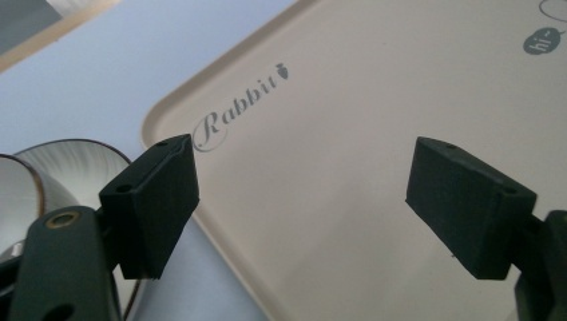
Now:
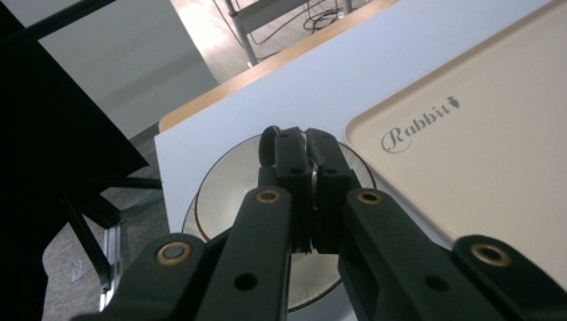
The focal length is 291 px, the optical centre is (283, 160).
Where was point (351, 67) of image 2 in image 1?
[172, 22]
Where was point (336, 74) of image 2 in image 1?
[153, 32]
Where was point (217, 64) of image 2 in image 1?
[75, 8]
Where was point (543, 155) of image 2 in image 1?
[368, 144]
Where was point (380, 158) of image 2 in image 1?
hidden
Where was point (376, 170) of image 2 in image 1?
hidden
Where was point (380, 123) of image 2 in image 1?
[195, 107]
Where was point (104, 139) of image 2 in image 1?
out of view
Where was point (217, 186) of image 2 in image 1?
out of view
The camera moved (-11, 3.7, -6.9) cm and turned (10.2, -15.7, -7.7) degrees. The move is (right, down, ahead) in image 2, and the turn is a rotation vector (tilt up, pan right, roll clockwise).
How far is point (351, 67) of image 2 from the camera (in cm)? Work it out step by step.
Match in image 1: (172, 22)
Lens distortion: small
Corrected for the turn = (172, 22) rotated by (-10.2, 15.7, 7.7) degrees = (274, 80)
Shift in x = 274 - 351 = -77 px
Pixels from centre = 274 - 283 = -9 px
Depth = (focal length * move right - pixels from centre * move ahead) / shift = (291 * (-11) - (-9) * (-6.9)) / (-77) = (-3201 - 62.1) / (-77) = -3263.1 / (-77) = 42.4 cm
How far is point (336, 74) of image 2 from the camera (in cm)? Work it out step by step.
Match in image 1: (153, 32)
Lens distortion: small
Corrected for the turn = (153, 32) rotated by (-10.2, 15.7, 7.7) degrees = (257, 87)
Shift in x = 257 - 336 = -79 px
Pixels from centre = 257 - 283 = -26 px
Depth = (focal length * move right - pixels from centre * move ahead) / shift = (291 * (-11) - (-26) * (-6.9)) / (-79) = (-3201 - 179.4) / (-79) = -3380.4 / (-79) = 42.8 cm
